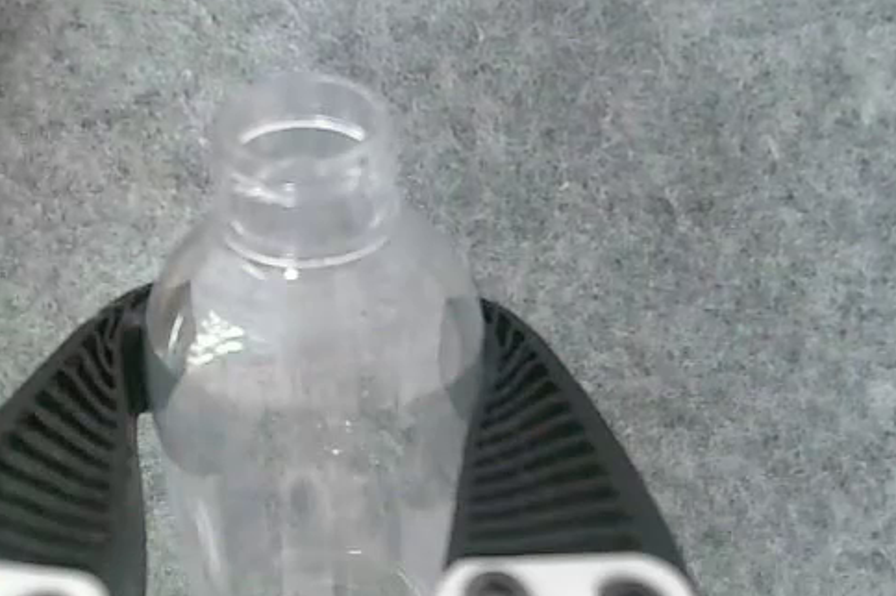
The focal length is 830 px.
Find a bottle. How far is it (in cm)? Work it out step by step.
Position in the image: (313, 315)
Edges: (149, 347), (480, 347)
Apparent size = 480 - 149 = 331 px
Real size: about 4.7 cm
Distance from the camera = focal length * real size / apparent size = 830 * 4.7 / 331 = 11.8 cm
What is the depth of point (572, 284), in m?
0.21
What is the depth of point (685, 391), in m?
0.21
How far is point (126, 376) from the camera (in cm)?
11.2
